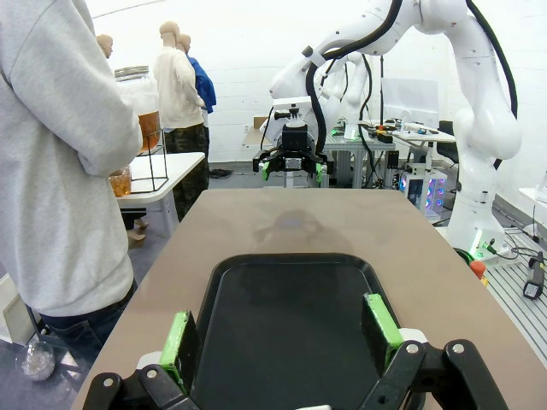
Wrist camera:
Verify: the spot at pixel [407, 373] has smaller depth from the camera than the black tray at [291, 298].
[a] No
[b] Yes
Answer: b
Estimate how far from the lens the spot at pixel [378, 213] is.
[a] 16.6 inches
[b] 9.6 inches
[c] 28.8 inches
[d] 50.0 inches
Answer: c
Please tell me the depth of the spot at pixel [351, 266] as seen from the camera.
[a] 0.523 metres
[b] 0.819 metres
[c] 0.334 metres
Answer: a
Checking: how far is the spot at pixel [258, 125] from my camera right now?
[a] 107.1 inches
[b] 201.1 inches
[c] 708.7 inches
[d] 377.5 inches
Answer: a
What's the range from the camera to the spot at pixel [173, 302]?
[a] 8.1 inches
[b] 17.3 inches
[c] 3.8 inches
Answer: b
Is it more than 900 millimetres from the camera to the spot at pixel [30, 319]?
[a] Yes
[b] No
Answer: a
